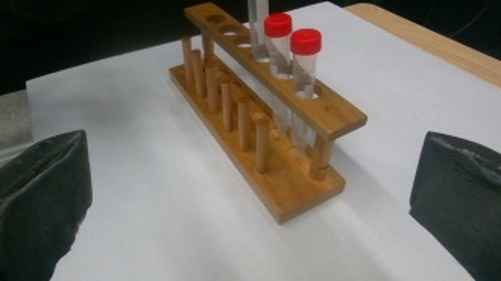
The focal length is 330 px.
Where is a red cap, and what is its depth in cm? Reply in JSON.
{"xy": [305, 37], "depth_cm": 22.0}
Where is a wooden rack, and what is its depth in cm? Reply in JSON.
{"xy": [293, 181], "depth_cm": 27.7}
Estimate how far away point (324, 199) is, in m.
0.274
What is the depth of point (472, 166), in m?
0.068
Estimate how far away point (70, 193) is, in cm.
7.7
